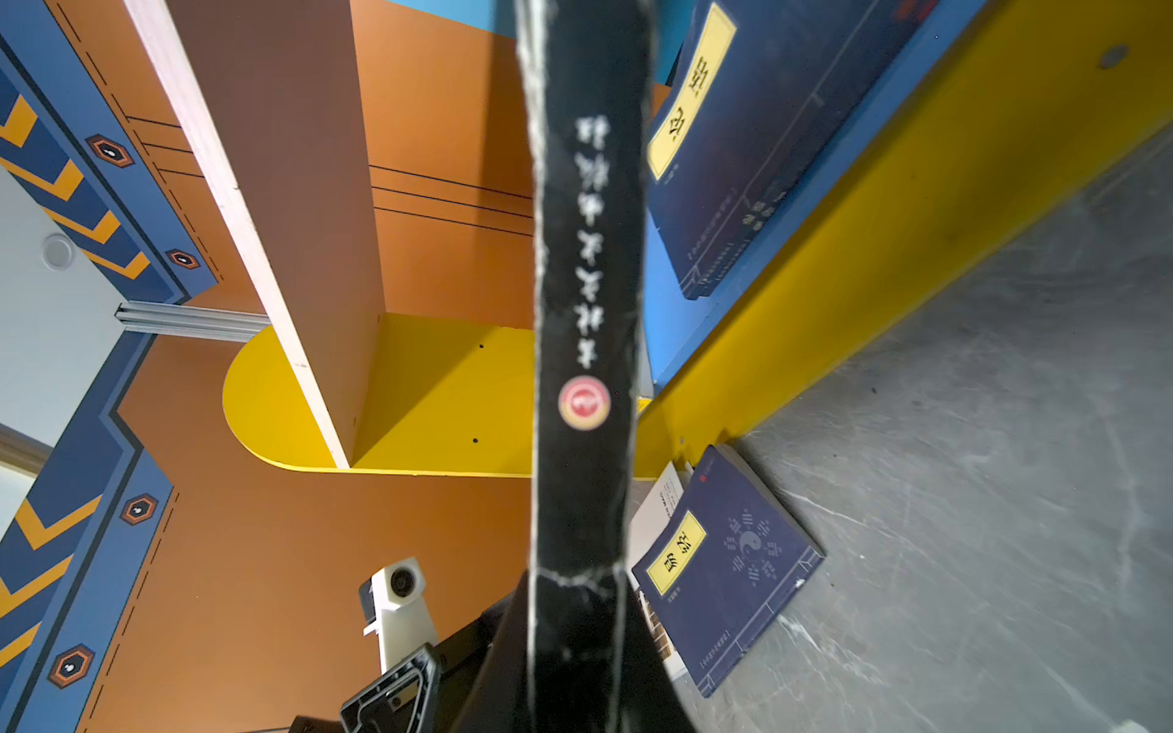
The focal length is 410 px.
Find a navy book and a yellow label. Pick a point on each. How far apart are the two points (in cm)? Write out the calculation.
Navy book: at (730, 561), depth ≈ 39.2 cm
Yellow label: at (686, 540), depth ≈ 44.2 cm
Gap across the image ≈ 2.9 cm
Depth gap = 44.2 - 39.2 = 5.0 cm
Straight-line distance = √(gap across the image² + depth gap²) = √(2.9² + 5.0²) = 5.8 cm
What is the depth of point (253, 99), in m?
0.183
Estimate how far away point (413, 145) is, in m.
0.580
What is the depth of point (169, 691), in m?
0.590
